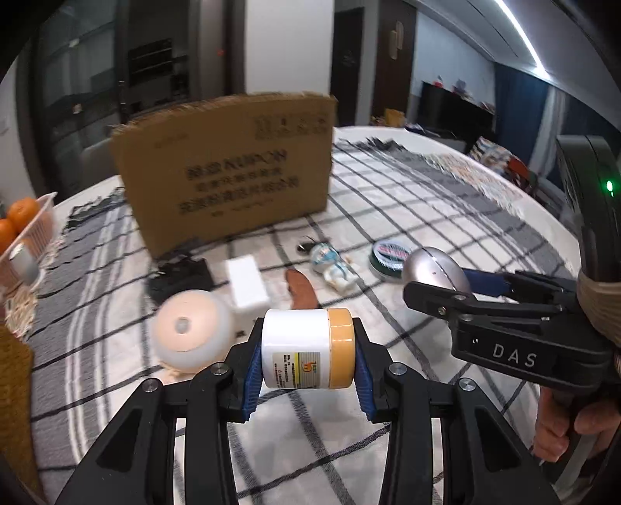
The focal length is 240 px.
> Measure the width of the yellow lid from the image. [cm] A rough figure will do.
1
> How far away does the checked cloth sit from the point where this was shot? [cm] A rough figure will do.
32
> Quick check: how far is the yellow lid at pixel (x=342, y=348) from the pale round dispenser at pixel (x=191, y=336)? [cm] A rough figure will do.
11
